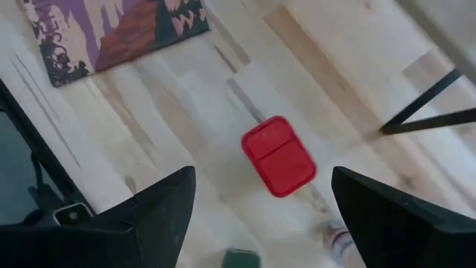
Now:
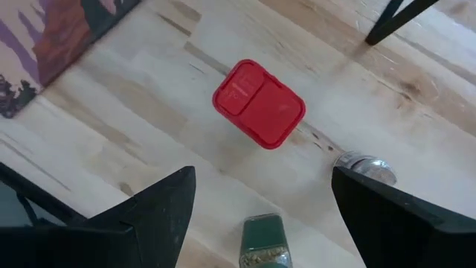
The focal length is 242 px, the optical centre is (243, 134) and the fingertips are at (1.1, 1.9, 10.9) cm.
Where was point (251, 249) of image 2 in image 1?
out of view
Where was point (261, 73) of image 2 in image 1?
[289, 132]
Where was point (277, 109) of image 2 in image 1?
[293, 165]
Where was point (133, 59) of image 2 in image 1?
[182, 76]
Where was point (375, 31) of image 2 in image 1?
[389, 127]
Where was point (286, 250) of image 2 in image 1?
out of view
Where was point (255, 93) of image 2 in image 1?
[279, 146]
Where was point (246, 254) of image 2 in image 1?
out of view
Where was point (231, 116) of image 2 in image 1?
[253, 158]
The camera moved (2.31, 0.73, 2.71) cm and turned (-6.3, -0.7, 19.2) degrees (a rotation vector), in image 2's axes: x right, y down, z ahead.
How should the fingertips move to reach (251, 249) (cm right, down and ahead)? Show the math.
Same point in image 1: out of view, so can't triangulate
Depth ≈ 20.6 cm
Right of the camera = (x - centre x) * depth / focal length = (251 - 243) * 20.6 / 242 = 0.7 cm
Down from the camera = (y - centre y) * depth / focal length = (249 - 134) * 20.6 / 242 = 9.8 cm
From the fingertips = (right, down, depth) - fingertips = (0.7, 9.8, 20.6) - (1.1, 1.9, 10.9) = (-0.4, 7.9, 9.7) cm
Between the fingers? no
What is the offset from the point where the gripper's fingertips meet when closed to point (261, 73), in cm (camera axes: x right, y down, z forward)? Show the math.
Same point in image 1: (289, 132)
Lens distortion: small
Corrected for the turn = (289, 132) rotated by (6.3, 0.7, -19.2) degrees = (285, 90)
Parallax in x = 285 - 261 = 24 px
Pixels from centre = 285 - 243 = 42 px
Depth = (focal length * move right - pixels from centre * move ahead) / parallax = (242 * 2.31 - 42 * 2.71) / 24 = (559.02 - 113.82) / 24 = 445.2 / 24 = 18.6 cm
Right of the camera = (x - centre x) * depth / focal length = (261 - 243) * 18.6 / 242 = 1.4 cm
Down from the camera = (y - centre y) * depth / focal length = (73 - 134) * 18.6 / 242 = -4.7 cm
From the fingertips = (right, down, depth) - fingertips = (1.4, -4.7, 18.6) - (1.1, 1.9, 10.9) = (0.3, -6.6, 7.7) cm
Between the fingers? no
